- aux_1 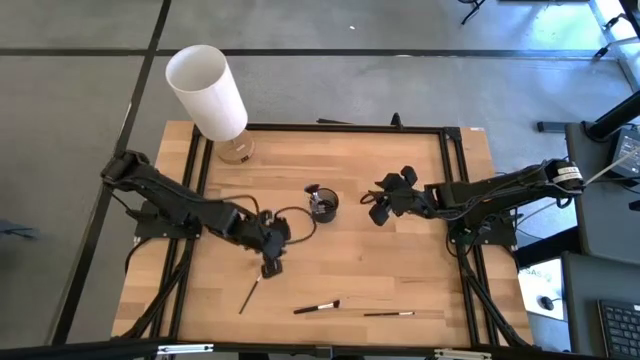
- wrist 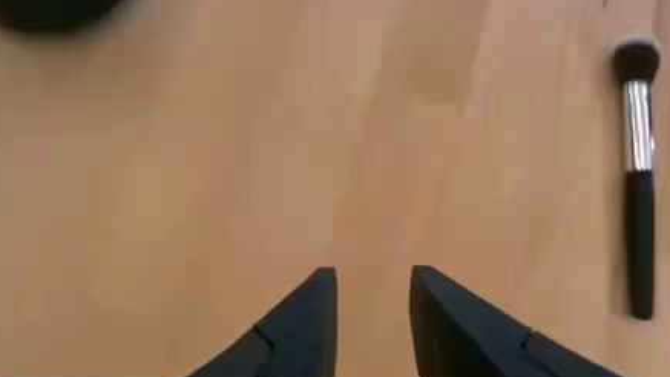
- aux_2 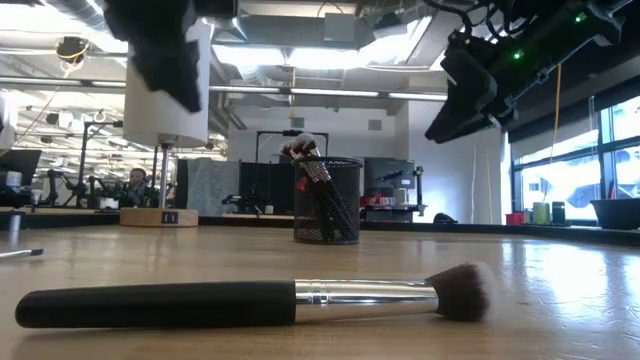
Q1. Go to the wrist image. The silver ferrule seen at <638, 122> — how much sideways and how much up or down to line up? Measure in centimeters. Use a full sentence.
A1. Lining up the fingers on the silver ferrule seen at <638, 122> means moving them 16.2 cm to the right and 0.7 cm up.

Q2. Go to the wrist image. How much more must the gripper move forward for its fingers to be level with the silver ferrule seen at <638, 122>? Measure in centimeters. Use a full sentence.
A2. Only counting the approach direction, the silver ferrule seen at <638, 122> is forward of the fingertip plane by 16.5 cm.

